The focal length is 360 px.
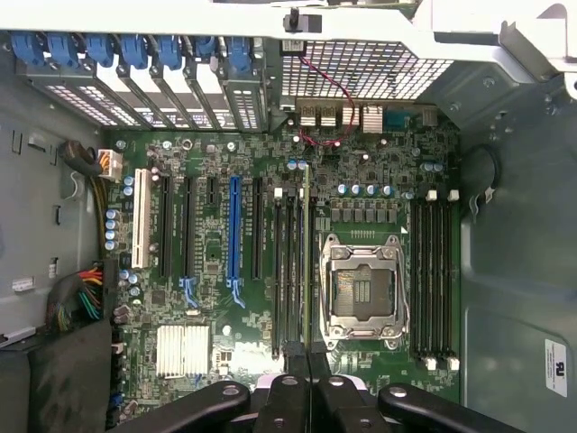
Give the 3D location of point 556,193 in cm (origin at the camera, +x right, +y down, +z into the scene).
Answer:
(16.1, -1.6, 21.0)

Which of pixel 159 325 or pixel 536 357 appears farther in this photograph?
pixel 159 325

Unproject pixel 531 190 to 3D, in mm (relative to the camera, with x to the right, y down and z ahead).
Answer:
(164, -20, 236)

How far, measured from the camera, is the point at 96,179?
0.989ft

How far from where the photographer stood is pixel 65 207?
269 millimetres

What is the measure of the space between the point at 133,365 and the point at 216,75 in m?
0.254

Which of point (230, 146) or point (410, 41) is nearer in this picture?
point (410, 41)

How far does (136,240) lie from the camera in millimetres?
303

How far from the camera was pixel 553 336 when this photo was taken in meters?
0.215

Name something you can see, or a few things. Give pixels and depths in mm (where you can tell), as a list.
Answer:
- CPU socket (362, 292): 318 mm
- ram stick (306, 253)

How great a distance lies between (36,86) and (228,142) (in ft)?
0.481

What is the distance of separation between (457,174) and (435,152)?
0.029 meters

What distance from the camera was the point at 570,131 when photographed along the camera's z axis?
0.199 metres

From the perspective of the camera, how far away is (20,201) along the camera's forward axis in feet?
0.726

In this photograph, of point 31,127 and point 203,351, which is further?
point 203,351

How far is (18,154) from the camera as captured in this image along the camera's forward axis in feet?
0.719

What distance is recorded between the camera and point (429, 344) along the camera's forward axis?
31.7 cm

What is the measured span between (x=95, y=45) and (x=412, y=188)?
26.7 centimetres
